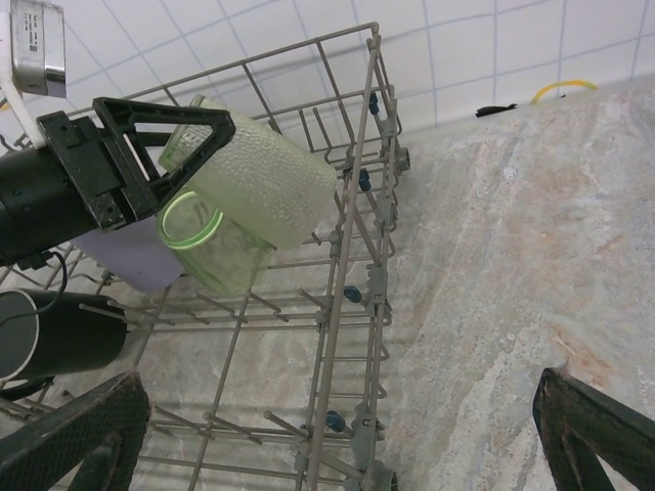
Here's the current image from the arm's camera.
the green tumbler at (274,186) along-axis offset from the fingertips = 202mm.
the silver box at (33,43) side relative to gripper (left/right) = Left.
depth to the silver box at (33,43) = 211mm.
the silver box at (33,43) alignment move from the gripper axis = Left 163mm, then up 78mm.
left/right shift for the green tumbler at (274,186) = Left 45mm.
